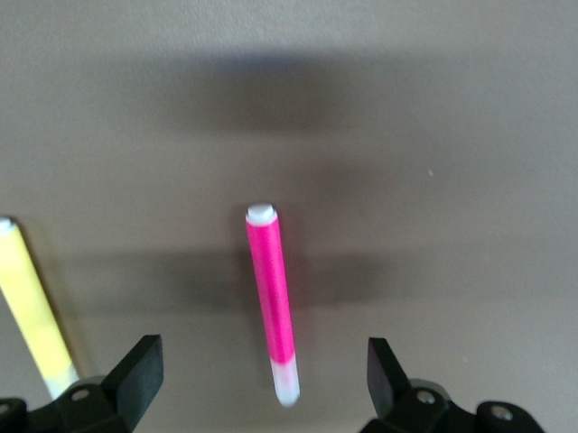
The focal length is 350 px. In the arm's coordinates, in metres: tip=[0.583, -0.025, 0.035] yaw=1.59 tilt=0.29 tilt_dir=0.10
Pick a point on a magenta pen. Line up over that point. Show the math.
Magenta pen: pixel (272, 299)
Going straight down, the gripper lands at: (269, 306)
Gap right in the picture ≈ 0.001 m
Gap up in the picture ≈ 0.005 m
Picture right, in the arm's axes = (cos(yaw), sin(yaw)) = (cos(1.59), sin(1.59)) = (-0.019, 1.000)
Picture up, in the arm's axes = (-sin(yaw), cos(yaw)) = (-1.000, -0.019)
Move = gap right * picture right + gap up * picture up = 0.001 * (-0.019, 1.000) + 0.005 * (-1.000, -0.019) = (-0.005, 0.001) m
Target = tip + move = (0.583, -0.025) + (-0.005, 0.001) = (0.578, -0.024) m
Length of the move = sqrt((-0.005)^2 + 0.001^2) = 0.005 m
Lined up already (within 0.02 m)? 0.005 < 0.02, so yes
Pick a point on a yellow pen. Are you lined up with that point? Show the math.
Yellow pen: pixel (32, 312)
Going straight down, the gripper lands at: (269, 306)
Gap right in the picture ≈ -0.128 m
Gap up in the picture ≈ -0.001 m
Picture right, in the arm's axes = (cos(yaw), sin(yaw)) = (cos(1.59), sin(1.59)) = (-0.019, 1.000)
Picture up, in the arm's axes = (-sin(yaw), cos(yaw)) = (-1.000, -0.019)
Move = gap right * picture right + gap up * picture up = -0.128 * (-0.019, 1.000) + (-0.001) * (-1.000, -0.019) = (0.003, -0.128) m
Target = tip + move = (0.583, -0.025) + (0.003, -0.128) = (0.586, -0.153) m
Length of the move = sqrt(0.003^2 + (-0.128)^2) = 0.128 m
Lined up (within 0.02 m)? 0.128 >= 0.02, so no
